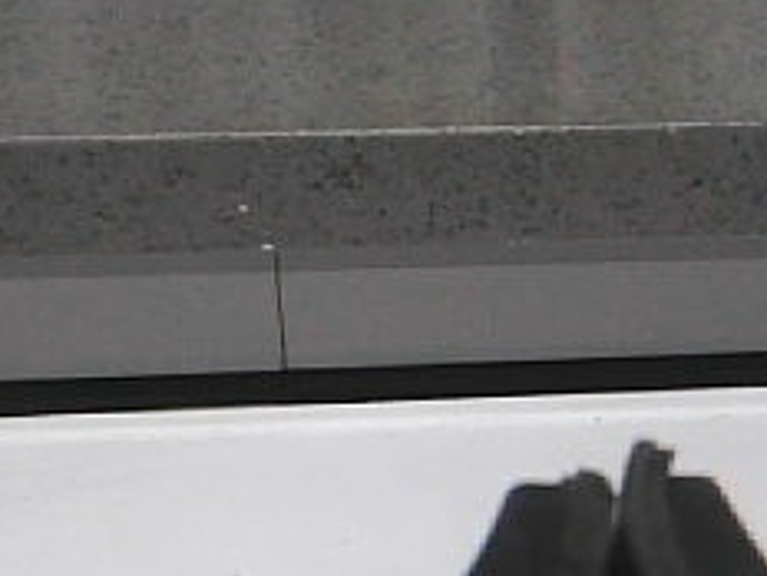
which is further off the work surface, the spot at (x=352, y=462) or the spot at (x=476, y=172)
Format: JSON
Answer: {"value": "spot at (x=476, y=172)"}
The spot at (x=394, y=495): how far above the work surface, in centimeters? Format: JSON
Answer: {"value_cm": 0.0}
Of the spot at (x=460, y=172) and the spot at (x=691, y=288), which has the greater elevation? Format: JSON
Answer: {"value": "spot at (x=460, y=172)"}
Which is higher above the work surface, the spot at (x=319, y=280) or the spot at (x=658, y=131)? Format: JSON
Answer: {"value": "spot at (x=658, y=131)"}
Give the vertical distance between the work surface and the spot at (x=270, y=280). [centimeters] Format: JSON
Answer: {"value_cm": 4.4}
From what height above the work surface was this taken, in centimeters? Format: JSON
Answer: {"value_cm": 26.5}
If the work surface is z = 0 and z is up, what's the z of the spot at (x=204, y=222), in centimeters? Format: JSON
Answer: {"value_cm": 6.7}
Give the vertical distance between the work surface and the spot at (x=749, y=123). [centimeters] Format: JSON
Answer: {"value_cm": 9.6}
